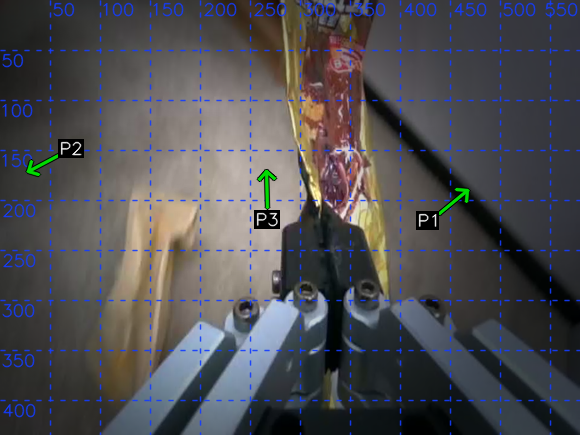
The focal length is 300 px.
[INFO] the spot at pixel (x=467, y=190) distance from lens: 82.6 centimeters
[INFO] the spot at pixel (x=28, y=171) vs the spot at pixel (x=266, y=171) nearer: the spot at pixel (x=28, y=171)
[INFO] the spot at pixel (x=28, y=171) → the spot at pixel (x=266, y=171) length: 33.9 centimeters
